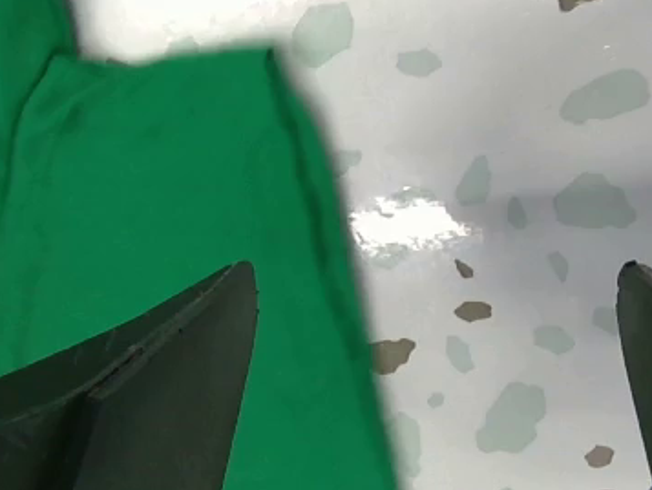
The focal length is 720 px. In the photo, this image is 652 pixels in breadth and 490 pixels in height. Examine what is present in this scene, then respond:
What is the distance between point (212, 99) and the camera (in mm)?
206

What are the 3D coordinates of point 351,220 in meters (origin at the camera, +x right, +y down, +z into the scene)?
(0.008, -0.007, 0.201)

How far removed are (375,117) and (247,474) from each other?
0.424ft

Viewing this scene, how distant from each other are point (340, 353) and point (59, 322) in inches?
4.15

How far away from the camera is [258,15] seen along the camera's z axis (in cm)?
19.1

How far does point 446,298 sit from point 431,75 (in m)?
0.061

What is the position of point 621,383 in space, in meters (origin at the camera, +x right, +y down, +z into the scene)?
(0.078, 0.037, 0.182)

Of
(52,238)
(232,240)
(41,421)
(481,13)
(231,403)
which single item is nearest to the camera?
(41,421)

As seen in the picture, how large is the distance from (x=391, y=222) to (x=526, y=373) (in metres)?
0.056

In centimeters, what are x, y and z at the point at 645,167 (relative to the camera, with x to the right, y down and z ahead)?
(7.6, -1.8, 16.1)

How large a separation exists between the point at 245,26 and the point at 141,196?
6.4 cm

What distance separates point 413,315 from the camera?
0.665 ft

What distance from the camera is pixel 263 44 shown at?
7.62 inches

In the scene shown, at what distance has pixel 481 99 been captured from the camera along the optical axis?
173 mm

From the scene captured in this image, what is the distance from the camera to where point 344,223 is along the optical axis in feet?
0.662

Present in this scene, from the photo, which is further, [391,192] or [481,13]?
[391,192]

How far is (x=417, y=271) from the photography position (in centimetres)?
19.7

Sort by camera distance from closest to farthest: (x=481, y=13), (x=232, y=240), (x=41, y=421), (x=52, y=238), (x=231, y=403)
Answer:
1. (x=41, y=421)
2. (x=231, y=403)
3. (x=481, y=13)
4. (x=232, y=240)
5. (x=52, y=238)

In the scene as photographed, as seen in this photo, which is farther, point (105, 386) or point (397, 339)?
point (397, 339)

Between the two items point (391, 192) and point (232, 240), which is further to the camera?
point (232, 240)

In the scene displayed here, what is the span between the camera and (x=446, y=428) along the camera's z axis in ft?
0.693

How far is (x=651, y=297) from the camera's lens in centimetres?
12.1

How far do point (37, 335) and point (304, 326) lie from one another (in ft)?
0.352
